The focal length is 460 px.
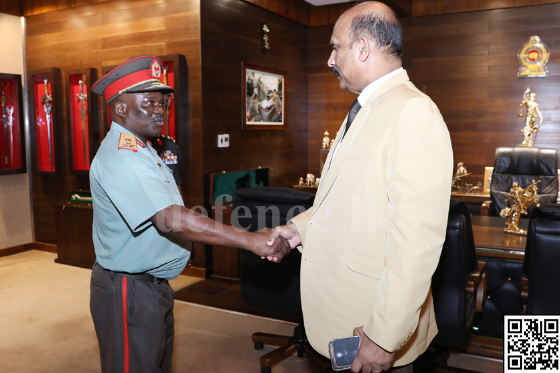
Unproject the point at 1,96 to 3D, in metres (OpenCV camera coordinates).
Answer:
(-3.12, -1.00, 5.16)

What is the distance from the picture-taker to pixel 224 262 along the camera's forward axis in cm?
448

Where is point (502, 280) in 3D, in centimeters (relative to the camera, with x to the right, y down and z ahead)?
(145, 61, 303)

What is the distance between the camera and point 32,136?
5.48 metres

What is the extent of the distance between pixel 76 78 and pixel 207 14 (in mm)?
1764

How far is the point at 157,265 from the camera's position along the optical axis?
5.64 feet

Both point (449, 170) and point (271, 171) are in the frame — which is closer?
point (449, 170)

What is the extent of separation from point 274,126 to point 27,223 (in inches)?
127

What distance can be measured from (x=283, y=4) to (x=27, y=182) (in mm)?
3814

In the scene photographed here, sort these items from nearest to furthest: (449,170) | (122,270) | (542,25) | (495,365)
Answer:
(449,170) → (122,270) → (495,365) → (542,25)

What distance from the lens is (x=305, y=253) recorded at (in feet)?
4.56

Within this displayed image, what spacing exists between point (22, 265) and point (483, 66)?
5739 mm

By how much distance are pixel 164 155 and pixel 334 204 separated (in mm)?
2699

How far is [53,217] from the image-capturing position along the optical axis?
5.50 meters

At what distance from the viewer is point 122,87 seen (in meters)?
1.80

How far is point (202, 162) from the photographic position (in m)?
4.48

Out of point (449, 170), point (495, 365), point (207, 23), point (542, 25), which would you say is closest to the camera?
point (449, 170)

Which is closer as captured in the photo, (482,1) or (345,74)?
(345,74)

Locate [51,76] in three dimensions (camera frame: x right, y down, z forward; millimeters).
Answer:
(-2583, -1247, 5207)

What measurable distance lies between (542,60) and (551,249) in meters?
4.17

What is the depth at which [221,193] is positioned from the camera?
184 inches

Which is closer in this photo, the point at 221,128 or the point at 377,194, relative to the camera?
the point at 377,194

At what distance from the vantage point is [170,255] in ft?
5.79
